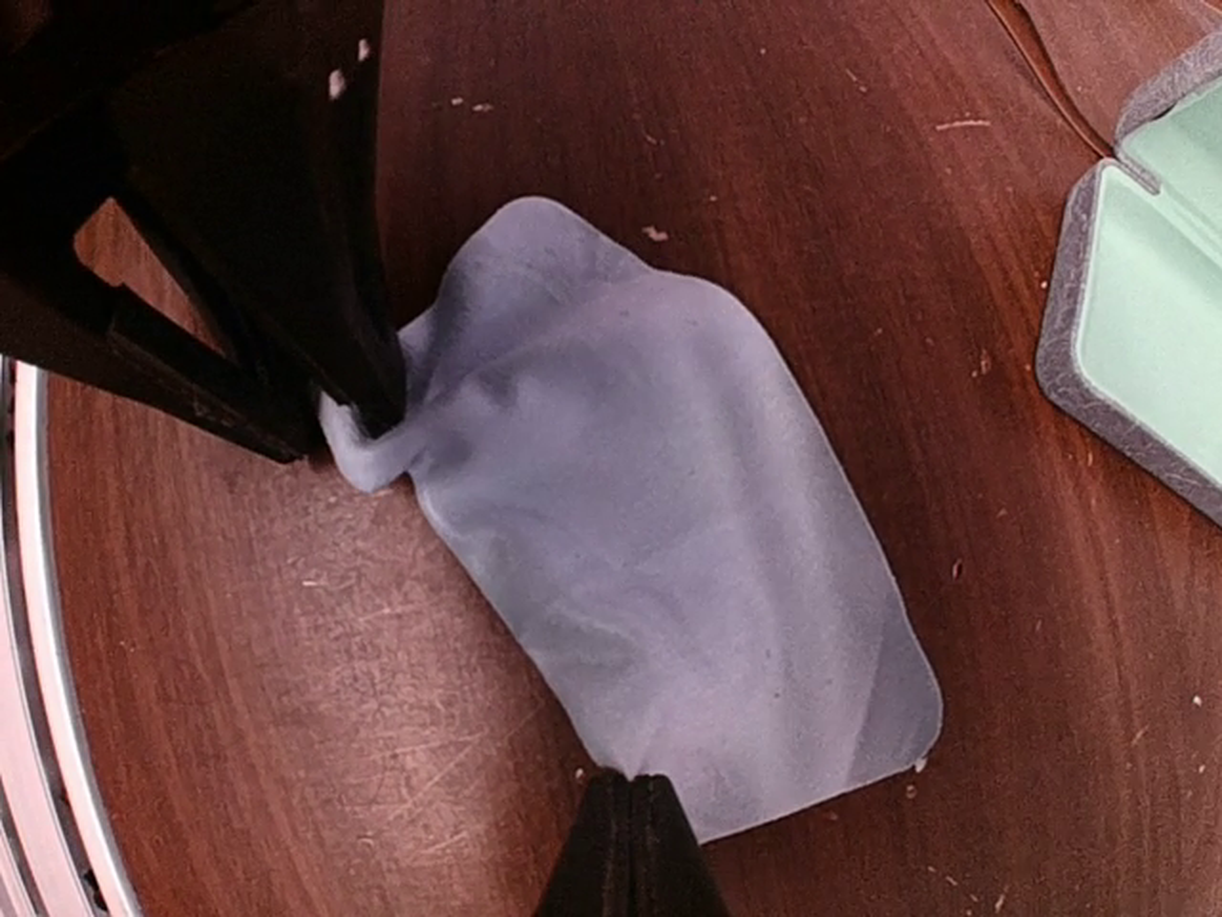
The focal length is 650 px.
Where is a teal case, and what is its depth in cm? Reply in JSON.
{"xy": [1131, 342], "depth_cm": 12.5}
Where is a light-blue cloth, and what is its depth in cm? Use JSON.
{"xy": [613, 447], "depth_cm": 11.7}
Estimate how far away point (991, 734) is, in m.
0.113
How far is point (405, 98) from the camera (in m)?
0.131
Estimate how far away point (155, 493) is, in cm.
11.6
